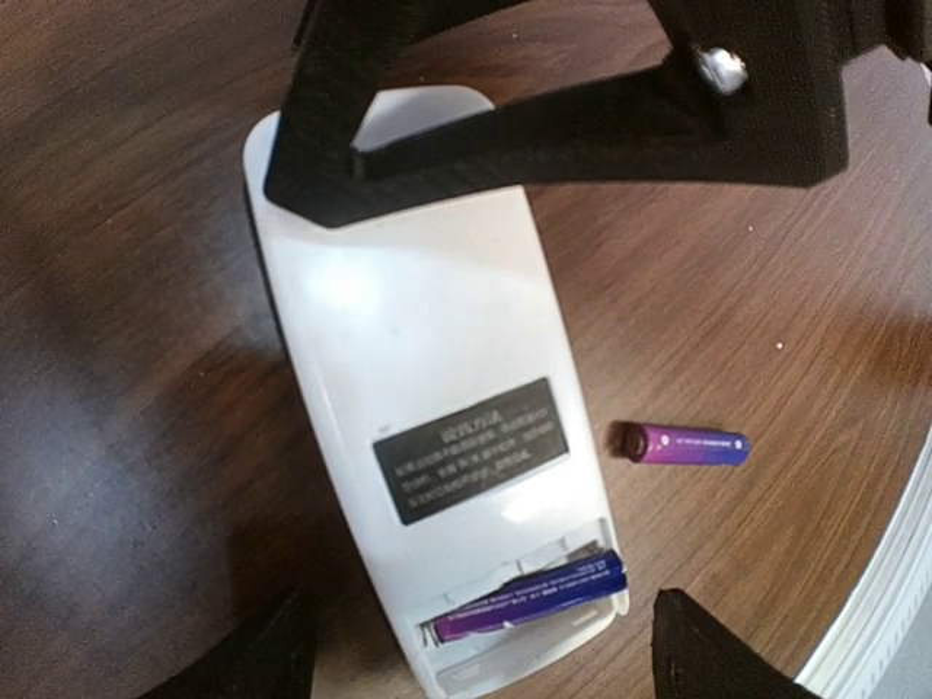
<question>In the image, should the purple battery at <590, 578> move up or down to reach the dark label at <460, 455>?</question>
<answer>up</answer>
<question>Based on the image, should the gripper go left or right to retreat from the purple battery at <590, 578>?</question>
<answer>left</answer>
